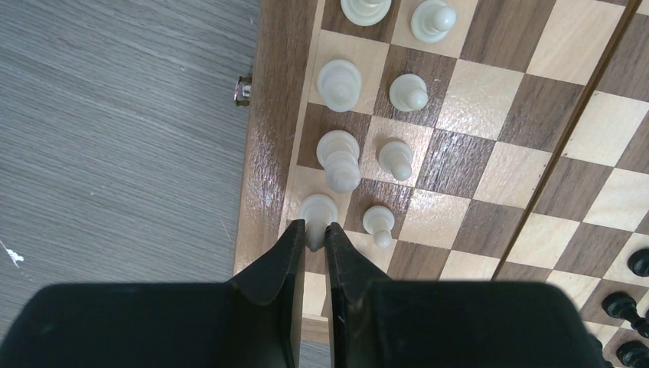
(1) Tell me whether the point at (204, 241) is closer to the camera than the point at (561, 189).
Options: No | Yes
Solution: No
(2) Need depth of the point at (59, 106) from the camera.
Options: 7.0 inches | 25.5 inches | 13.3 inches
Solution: 7.0 inches
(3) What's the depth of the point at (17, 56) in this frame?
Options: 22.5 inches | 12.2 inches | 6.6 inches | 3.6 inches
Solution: 6.6 inches
